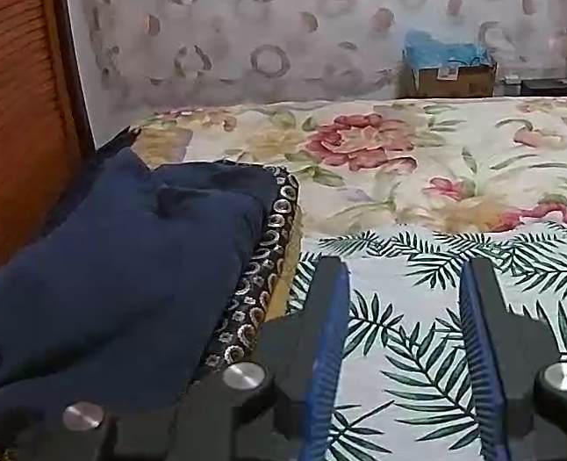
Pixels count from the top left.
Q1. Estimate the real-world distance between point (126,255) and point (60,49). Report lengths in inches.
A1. ~43in

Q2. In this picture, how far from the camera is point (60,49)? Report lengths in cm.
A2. ~121cm

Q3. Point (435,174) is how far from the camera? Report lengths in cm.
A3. ~114cm

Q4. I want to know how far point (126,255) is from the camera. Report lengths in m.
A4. ~0.34m

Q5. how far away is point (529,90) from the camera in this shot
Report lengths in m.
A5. ~1.95m

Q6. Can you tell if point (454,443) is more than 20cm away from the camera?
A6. Yes

